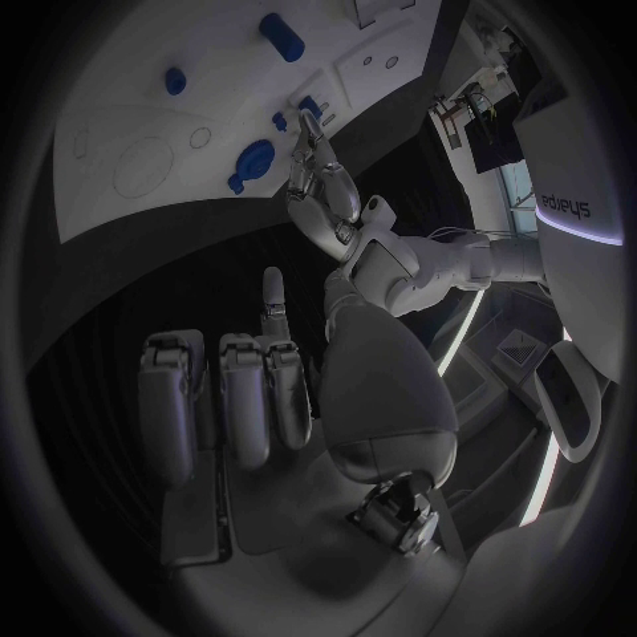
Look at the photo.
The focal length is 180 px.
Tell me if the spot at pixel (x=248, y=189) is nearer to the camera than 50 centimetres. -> yes
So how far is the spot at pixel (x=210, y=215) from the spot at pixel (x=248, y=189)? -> roughly 7.9 centimetres
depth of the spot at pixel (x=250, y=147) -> roughly 18.2 centimetres
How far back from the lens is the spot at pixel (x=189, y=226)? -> roughly 23.9 centimetres
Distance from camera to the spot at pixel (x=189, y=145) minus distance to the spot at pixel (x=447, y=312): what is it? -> roughly -122.3 centimetres
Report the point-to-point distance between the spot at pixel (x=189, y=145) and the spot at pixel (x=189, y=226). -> roughly 14.9 centimetres
